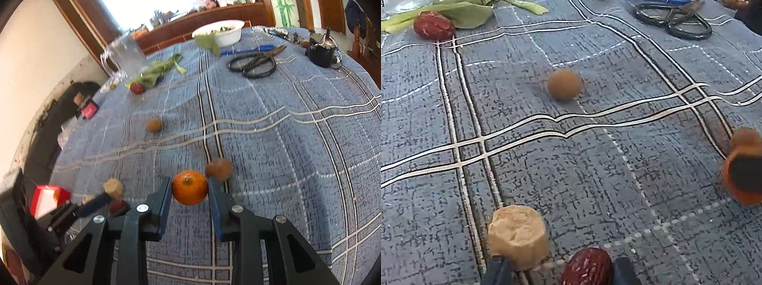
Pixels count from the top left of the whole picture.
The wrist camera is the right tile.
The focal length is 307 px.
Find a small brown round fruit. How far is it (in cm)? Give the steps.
Pixel: (564, 86)
Edges: (546, 85), (583, 85)
Size in the image = 583 - 546 = 37 px
Actual size ~ 2.4 cm
Distance from the camera = focal length * actual size / size in the image = 307 * 2.4 / 37 = 19.9 cm
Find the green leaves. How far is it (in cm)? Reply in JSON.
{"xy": [465, 10], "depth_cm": 26.4}
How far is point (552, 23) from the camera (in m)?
0.274
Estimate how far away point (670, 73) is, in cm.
20.7
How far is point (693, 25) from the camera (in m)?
0.302
